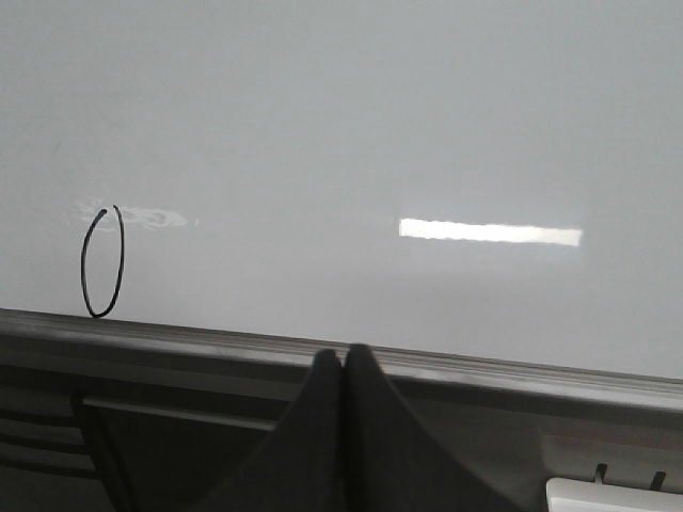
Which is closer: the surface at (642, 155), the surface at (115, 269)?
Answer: The surface at (642, 155)
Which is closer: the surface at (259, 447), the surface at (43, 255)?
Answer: The surface at (259, 447)
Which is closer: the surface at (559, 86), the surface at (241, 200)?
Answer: The surface at (559, 86)
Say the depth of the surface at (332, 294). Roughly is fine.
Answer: 35 centimetres
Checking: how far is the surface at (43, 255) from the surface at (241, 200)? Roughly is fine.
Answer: 17 centimetres
